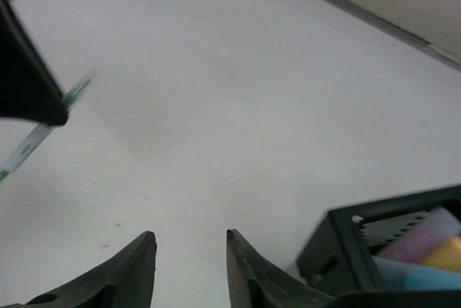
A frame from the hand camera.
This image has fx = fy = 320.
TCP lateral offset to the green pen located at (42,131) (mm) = left by 107
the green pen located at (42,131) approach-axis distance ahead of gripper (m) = 0.099
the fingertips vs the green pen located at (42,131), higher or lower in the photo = lower
